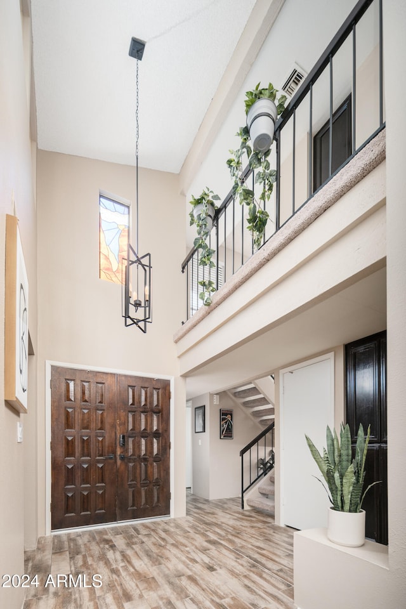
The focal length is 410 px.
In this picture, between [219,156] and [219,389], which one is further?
[219,389]

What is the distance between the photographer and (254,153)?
312 cm

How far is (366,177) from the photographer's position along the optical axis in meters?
2.12

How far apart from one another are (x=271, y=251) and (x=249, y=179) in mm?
3144

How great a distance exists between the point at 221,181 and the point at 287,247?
148 inches

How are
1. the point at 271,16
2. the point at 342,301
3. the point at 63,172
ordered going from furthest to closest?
the point at 63,172 > the point at 271,16 > the point at 342,301

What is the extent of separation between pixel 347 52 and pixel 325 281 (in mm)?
3016

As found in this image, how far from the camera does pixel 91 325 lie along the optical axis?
5.52 m

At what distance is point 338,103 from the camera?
15.5 feet

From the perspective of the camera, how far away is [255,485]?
665cm

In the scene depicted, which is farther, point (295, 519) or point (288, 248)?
point (295, 519)

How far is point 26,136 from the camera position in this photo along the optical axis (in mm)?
3193

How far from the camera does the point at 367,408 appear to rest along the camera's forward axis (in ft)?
12.8

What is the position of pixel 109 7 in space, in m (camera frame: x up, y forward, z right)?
(2.82, 3.92, -0.89)

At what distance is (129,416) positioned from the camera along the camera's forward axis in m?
5.50

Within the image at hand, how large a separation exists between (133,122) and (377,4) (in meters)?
3.04

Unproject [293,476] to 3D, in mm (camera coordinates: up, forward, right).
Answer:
(-2098, 5016, 1101)

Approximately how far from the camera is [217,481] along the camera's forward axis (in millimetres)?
7781

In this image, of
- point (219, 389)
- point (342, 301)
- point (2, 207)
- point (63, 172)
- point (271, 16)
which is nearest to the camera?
point (2, 207)

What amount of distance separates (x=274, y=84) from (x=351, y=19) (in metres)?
2.51

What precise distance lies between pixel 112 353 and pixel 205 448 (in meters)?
3.49

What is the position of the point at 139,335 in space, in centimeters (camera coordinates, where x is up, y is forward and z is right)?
(-45, 584, -90)

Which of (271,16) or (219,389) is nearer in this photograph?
(271,16)
